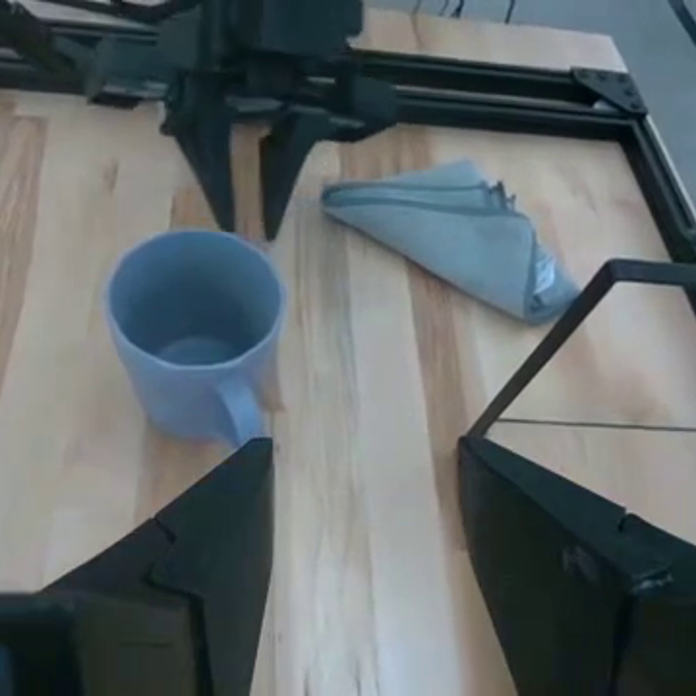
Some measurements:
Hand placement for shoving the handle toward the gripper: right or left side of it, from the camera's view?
Left
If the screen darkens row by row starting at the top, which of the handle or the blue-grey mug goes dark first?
The blue-grey mug
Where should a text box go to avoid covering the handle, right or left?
Right
